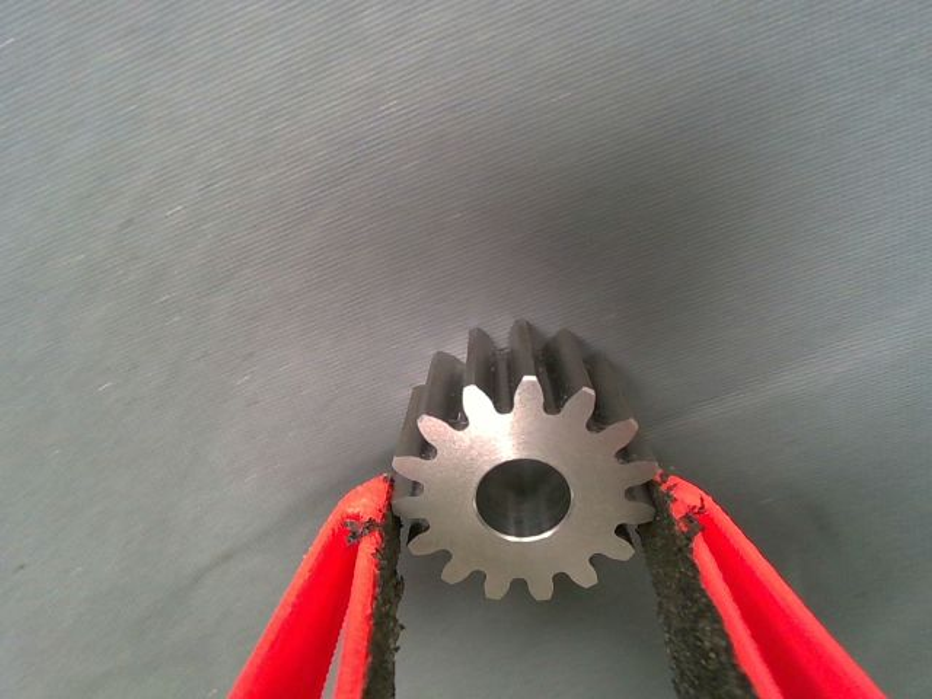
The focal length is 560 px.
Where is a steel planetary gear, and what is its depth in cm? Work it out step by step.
Pixel: (558, 501)
Edges: (396, 456), (656, 464)
Size in the image = √((656 − 396)² + (464 − 456)²) = 260 px
Real size ≈ 3.7 cm
Distance = focal length × real size / size in the image = 560 × 3.7 / 260 = 8.0 cm
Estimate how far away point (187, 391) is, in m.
0.107
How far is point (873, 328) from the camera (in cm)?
9.9
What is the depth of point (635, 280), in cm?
9.7
